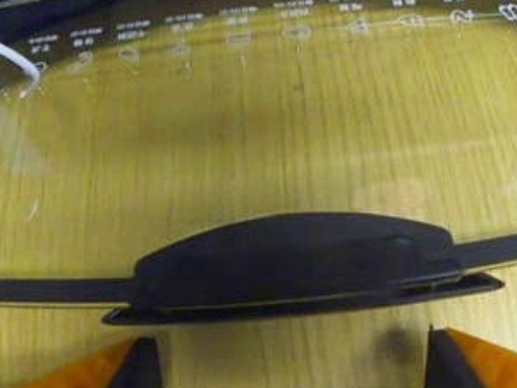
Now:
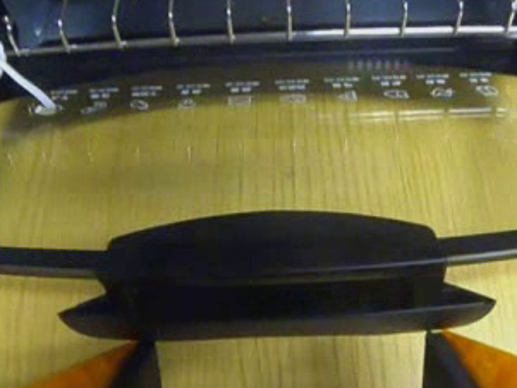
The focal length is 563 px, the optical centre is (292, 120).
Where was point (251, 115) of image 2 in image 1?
[251, 52]
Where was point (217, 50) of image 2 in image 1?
out of view
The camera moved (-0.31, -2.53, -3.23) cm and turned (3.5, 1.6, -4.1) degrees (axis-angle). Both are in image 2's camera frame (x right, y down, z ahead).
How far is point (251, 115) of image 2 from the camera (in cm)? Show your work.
In image 1: (251, 52)
Lens distortion: too large to triangulate
Estimated depth ≈ 26.6 cm
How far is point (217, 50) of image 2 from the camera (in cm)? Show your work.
In image 1: out of view, so can't triangulate
Estimated depth ≈ 25.5 cm
